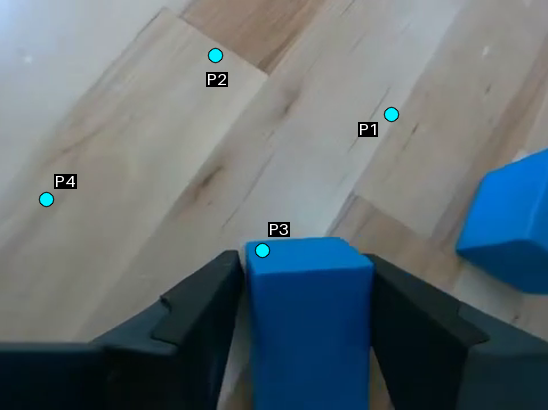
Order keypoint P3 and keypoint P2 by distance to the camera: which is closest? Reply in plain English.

Keypoint P3 is nearer the lens.

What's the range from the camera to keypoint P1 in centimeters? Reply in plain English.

That's 12.5 centimeters.

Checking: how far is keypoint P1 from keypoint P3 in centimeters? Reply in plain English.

They're about 6.6 centimeters apart.

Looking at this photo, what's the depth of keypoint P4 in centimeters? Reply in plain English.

That's 10.6 centimeters.

